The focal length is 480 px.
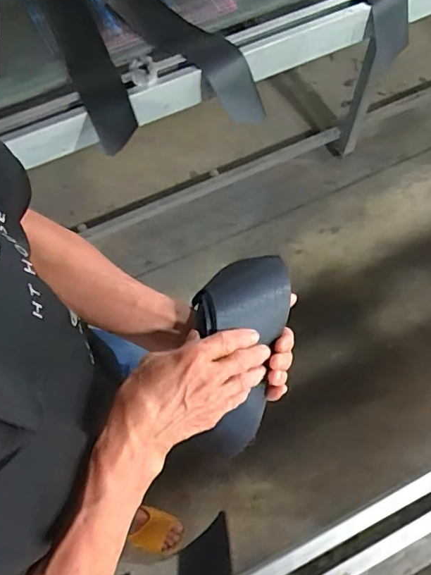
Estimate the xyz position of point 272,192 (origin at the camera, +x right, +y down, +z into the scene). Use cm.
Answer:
(17.9, -30.0, 151.8)

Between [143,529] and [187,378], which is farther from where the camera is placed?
[143,529]

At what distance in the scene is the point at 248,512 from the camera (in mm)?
1171

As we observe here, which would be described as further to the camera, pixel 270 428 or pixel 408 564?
pixel 270 428

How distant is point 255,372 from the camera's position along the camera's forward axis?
446mm

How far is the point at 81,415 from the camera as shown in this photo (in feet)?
1.20

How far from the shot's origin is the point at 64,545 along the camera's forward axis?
34.2 centimetres

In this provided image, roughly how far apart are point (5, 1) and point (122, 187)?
0.71m

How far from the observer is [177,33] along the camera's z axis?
0.85 meters

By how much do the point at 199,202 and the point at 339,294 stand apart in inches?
20.19

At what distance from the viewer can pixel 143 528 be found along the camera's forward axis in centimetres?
110.3

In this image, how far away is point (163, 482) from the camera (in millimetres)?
1200

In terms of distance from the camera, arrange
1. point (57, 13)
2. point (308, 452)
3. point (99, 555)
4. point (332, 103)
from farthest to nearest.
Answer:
point (332, 103)
point (308, 452)
point (57, 13)
point (99, 555)

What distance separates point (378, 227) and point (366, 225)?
0.04m

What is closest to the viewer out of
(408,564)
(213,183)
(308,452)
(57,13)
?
(408,564)

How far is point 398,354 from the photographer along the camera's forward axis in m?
1.32

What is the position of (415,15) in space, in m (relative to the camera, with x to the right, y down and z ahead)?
(0.349, -0.474, 0.843)

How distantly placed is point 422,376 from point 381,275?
313mm

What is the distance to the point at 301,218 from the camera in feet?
4.93

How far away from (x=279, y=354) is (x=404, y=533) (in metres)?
0.24

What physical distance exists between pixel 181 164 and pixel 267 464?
3.371 ft

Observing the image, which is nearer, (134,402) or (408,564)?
(134,402)

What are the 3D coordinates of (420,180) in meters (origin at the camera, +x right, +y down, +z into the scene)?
(0.651, -0.341, 1.522)
